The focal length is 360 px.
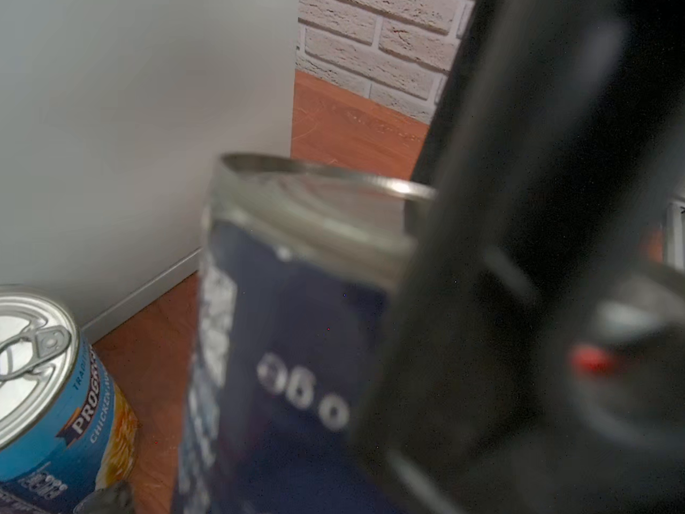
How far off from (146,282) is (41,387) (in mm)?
155

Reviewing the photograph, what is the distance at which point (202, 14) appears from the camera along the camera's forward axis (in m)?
0.23

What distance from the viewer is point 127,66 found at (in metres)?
0.20

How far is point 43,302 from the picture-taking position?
168 mm

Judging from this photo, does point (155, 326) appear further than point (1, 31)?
Yes

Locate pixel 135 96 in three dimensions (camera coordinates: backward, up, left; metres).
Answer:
(-0.216, 0.090, 0.126)

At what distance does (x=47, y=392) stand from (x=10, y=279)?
9.9 cm

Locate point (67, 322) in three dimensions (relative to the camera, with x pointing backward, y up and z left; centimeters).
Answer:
(-16.5, -3.0, 13.5)

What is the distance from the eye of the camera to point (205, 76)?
25.3 centimetres

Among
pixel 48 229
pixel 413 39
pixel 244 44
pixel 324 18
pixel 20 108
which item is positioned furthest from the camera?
pixel 324 18

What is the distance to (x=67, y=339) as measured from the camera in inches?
6.21

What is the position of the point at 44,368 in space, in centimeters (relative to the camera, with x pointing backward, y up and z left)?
(-14.8, -4.6, 13.4)

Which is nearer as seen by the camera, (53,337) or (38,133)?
(53,337)

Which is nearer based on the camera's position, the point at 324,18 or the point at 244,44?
the point at 244,44

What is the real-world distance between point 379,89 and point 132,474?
649 mm

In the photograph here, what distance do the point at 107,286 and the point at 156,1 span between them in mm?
179

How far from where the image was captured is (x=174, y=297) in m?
0.31

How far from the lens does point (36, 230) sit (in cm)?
19.9

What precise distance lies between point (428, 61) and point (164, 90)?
1.619ft

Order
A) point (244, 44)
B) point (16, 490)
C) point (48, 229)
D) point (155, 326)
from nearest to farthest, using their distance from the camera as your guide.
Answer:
point (16, 490) → point (48, 229) → point (244, 44) → point (155, 326)

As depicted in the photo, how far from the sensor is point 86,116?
19.8 centimetres

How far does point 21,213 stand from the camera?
0.19 meters

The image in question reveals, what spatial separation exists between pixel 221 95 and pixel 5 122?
0.448 feet
